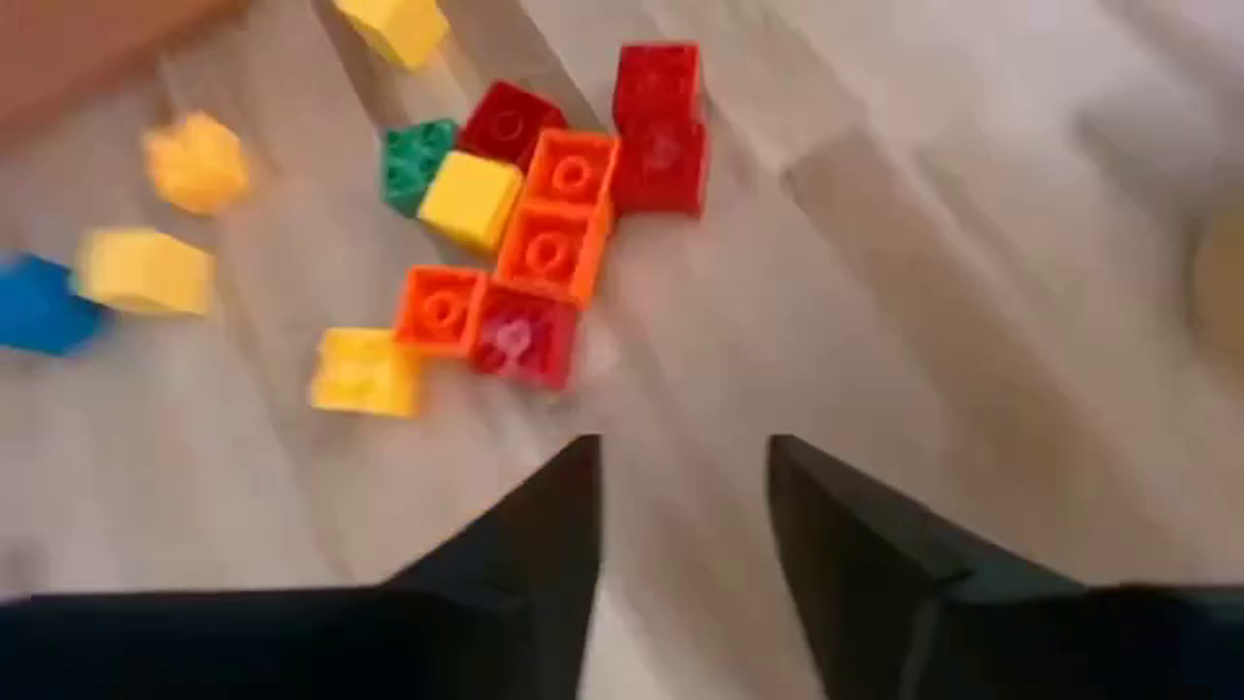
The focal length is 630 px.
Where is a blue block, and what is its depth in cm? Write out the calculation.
Location: (49, 319)
Edges: (55, 265), (55, 354)
Size in the image = 354 - 265 = 89 px
True size ≈ 4.2 cm
Depth = focal length * true size / size in the image = 630 * 4.2 / 89 = 29.7 cm
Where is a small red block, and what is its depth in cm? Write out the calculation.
Location: (663, 162)
Edges: (658, 210), (662, 121)
Size in the image = sqrt((662 - 658)^2 + (210 - 121)^2) = 89 px
True size ≈ 3.4 cm
Depth = focal length * true size / size in the image = 630 * 3.4 / 89 = 24.1 cm
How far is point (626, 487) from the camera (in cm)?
22.8
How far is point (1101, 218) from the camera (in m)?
0.22
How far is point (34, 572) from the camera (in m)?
0.27
